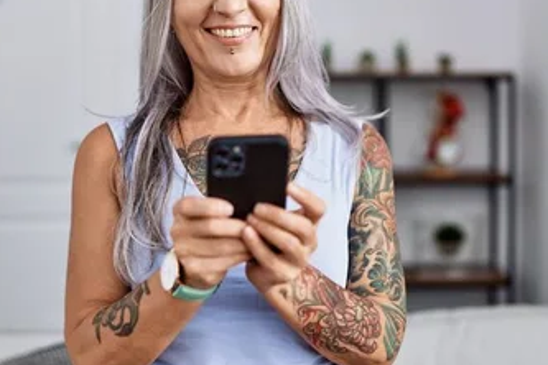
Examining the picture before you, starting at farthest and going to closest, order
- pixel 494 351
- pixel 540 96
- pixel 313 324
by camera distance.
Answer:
pixel 540 96, pixel 494 351, pixel 313 324

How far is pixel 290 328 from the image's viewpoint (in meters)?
1.01

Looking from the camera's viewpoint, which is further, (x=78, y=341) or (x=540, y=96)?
(x=540, y=96)

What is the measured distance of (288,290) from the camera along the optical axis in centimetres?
93

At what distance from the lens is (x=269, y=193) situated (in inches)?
33.0

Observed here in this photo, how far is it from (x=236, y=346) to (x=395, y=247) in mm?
212

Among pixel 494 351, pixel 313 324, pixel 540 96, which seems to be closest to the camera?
pixel 313 324

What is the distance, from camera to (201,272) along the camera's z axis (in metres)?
0.85

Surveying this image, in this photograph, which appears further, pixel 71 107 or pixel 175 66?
pixel 71 107

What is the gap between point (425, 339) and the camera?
6.21 feet

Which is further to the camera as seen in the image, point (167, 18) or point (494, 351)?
point (494, 351)

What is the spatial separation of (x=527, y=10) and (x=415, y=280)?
120cm

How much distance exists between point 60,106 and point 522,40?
198 centimetres

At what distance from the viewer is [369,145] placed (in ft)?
3.62

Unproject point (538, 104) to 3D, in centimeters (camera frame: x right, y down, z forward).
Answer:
(103, -30, 382)

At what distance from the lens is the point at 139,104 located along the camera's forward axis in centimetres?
109

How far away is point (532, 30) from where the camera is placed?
12.9 ft

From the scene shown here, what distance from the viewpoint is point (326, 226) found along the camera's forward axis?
103 centimetres

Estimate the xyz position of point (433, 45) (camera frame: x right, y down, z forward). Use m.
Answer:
(0.68, -0.58, 4.19)

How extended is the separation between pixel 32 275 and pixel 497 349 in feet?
9.47

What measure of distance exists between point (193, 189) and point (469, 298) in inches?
134

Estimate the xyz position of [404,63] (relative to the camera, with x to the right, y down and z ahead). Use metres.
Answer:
(0.53, -0.48, 4.02)

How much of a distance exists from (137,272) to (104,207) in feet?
0.24
